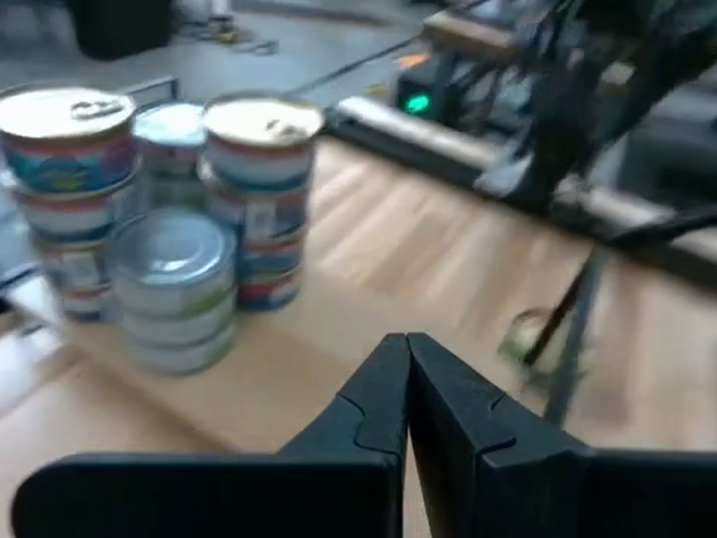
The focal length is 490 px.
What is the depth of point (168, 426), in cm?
38.0
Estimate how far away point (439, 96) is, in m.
1.792
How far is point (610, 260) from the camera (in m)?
0.661
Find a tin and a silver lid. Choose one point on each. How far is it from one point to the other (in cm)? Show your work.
Tin: pixel (59, 124), depth ≈ 29.8 cm
Silver lid: pixel (172, 247), depth ≈ 32.9 cm
Gap across the image ≈ 9.5 cm
Depth gap = 32.9 - 29.8 = 3.1 cm
Total distance = √(gap across the image² + depth gap²) = √(9.5² + 3.1²) = 10.0 cm
